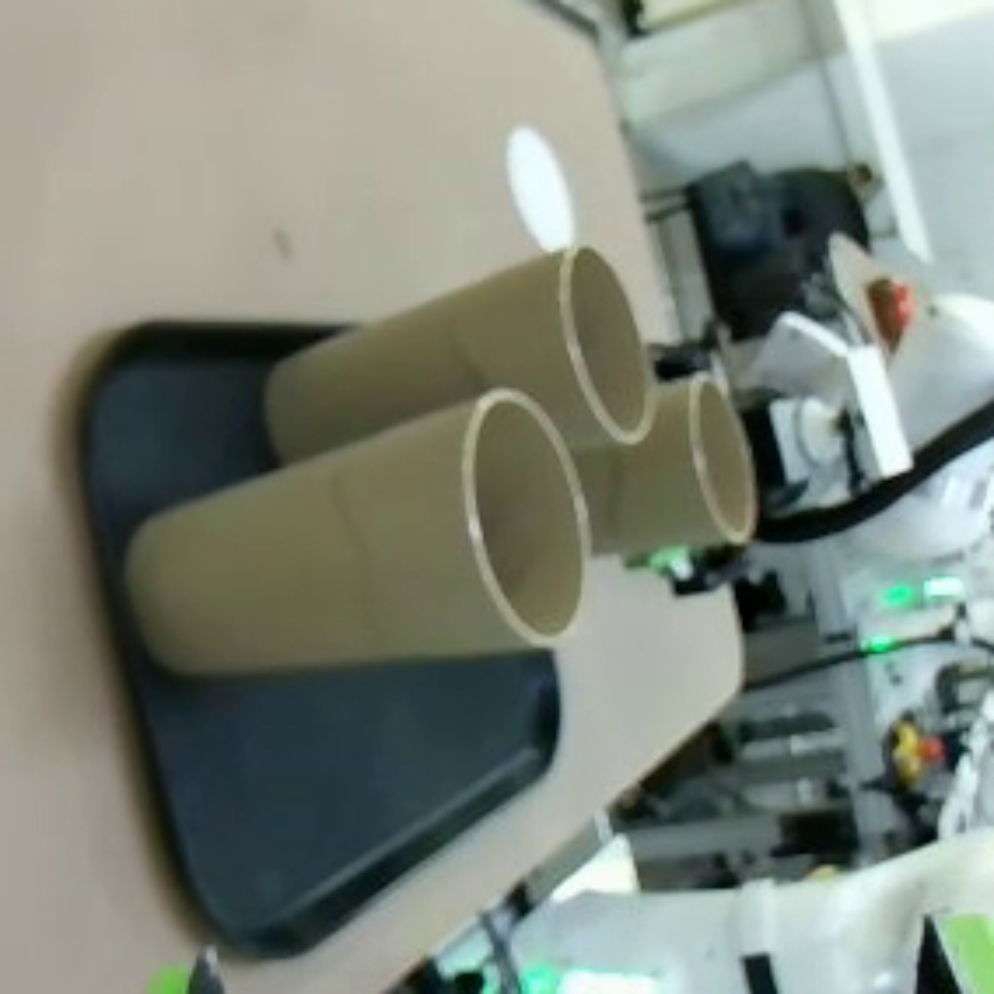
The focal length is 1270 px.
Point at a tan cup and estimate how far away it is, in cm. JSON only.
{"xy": [425, 540], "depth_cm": 39.1}
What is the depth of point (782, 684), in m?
2.485
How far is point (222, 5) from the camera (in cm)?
60.2
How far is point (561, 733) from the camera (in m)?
0.767
